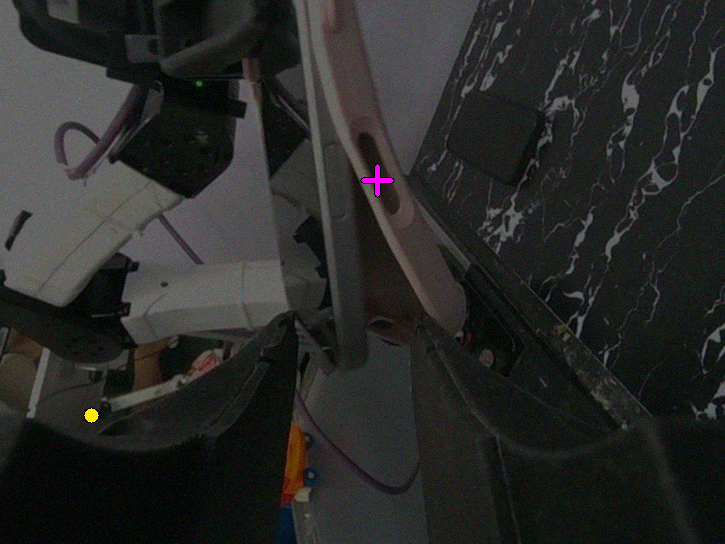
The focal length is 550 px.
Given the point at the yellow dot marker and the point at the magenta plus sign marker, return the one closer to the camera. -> The point at the magenta plus sign marker.
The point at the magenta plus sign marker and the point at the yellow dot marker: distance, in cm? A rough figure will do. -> Approx. 104 cm.
